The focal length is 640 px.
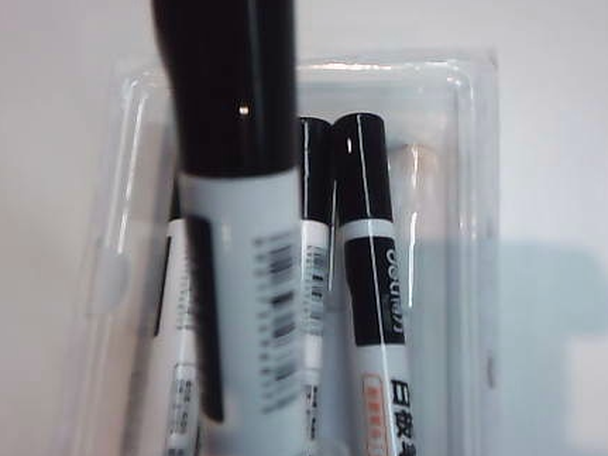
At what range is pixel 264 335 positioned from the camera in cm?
7.5

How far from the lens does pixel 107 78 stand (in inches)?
8.77

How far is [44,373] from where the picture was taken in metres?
0.19

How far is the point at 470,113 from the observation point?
0.20m

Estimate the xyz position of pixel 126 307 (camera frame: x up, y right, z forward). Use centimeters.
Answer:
(-2.4, -5.4, 19.6)

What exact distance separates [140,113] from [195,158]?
15.6 centimetres

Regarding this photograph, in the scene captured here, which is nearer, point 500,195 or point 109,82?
point 500,195

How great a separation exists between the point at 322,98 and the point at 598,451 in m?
0.13

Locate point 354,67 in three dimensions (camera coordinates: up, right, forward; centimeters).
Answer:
(5.2, 1.7, 21.0)

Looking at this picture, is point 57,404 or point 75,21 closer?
point 57,404

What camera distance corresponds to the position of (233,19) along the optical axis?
0.211 ft

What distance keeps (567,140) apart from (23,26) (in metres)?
0.19

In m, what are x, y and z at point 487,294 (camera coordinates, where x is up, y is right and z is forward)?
(-0.019, 0.052, 0.180)

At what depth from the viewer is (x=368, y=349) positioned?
0.510ft

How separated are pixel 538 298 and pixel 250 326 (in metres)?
0.13

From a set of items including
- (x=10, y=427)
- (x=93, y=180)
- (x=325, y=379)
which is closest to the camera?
(x=325, y=379)

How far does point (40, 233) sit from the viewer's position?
0.21m

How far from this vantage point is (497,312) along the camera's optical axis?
0.18 m

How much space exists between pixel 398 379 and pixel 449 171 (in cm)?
7.0

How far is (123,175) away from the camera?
8.27 inches

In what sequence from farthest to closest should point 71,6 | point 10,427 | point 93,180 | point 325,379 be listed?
point 71,6 > point 93,180 > point 10,427 > point 325,379

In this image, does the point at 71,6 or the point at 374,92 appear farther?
the point at 71,6
